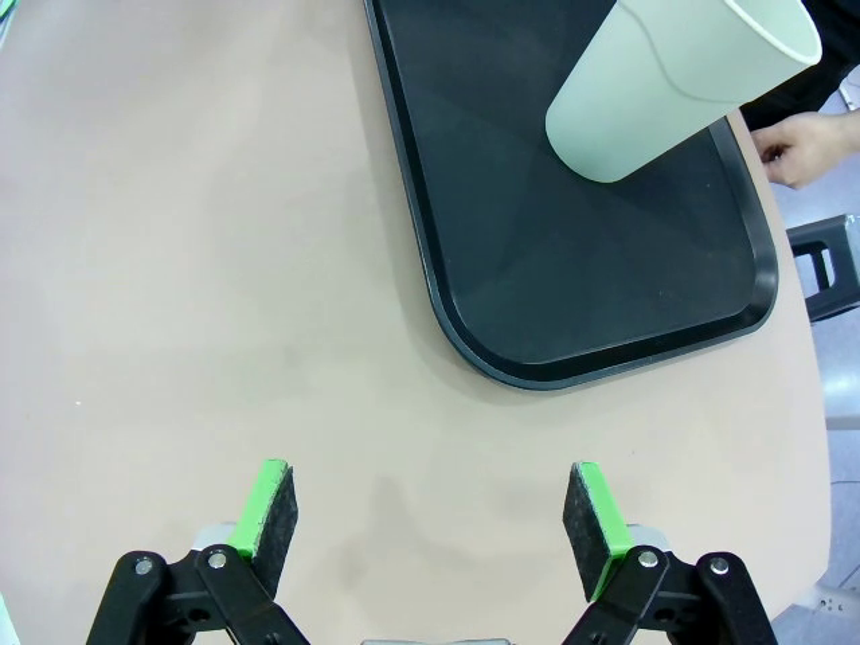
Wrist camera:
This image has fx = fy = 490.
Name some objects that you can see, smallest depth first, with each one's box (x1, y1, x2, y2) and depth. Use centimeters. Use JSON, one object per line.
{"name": "light green cup", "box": [546, 0, 822, 183], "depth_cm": 17.5}
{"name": "black plastic tray", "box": [366, 0, 778, 390], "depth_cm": 26.5}
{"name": "black stool", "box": [787, 215, 860, 322], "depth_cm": 102.2}

